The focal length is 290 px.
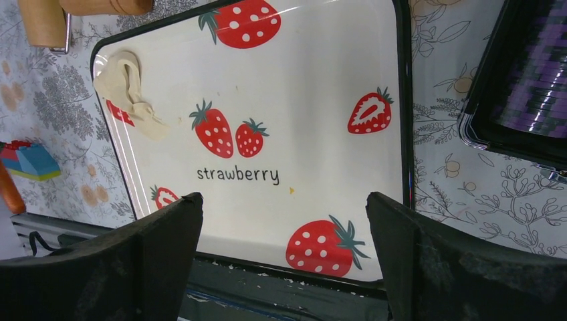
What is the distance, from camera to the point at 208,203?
1.131ft

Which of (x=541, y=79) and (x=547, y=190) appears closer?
(x=541, y=79)

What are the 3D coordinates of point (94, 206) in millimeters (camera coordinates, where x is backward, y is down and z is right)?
(-474, 71, -317)

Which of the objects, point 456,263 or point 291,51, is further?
point 291,51

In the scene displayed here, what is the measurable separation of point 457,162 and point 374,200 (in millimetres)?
118

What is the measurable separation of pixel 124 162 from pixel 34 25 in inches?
7.25

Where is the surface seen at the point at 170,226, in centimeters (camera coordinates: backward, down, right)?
(-10.9, 2.4, -4.4)

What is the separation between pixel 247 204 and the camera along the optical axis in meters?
0.32

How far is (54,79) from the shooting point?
0.41m

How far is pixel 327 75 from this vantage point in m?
0.24

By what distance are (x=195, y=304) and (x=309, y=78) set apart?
1.211 feet

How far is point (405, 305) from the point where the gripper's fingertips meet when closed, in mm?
71

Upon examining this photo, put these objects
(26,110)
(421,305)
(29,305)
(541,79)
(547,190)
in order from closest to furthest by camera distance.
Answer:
(29,305)
(421,305)
(541,79)
(547,190)
(26,110)

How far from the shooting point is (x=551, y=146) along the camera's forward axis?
0.16 meters

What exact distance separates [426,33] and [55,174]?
1.888 ft

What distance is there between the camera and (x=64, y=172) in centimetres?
48.3

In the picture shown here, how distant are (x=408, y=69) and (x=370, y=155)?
72 millimetres

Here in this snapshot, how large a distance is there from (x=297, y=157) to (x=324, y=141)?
0.104ft

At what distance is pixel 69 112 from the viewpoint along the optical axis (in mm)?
420

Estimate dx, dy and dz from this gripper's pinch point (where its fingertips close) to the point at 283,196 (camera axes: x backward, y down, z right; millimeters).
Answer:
(-145, 15, -2)

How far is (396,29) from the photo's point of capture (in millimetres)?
203

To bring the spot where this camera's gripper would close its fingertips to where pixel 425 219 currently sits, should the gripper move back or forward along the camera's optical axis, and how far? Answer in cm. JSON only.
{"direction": "back", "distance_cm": 4.4}

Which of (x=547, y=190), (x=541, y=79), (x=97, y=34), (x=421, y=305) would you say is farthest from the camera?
(x=97, y=34)

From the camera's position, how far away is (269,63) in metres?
0.26

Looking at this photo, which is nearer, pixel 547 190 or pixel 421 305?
pixel 421 305

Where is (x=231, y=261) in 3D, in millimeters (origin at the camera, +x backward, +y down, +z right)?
(-364, 123, -69)

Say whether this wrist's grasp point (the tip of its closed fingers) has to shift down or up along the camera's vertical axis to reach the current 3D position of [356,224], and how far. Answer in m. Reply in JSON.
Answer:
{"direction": "down", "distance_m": 0.038}
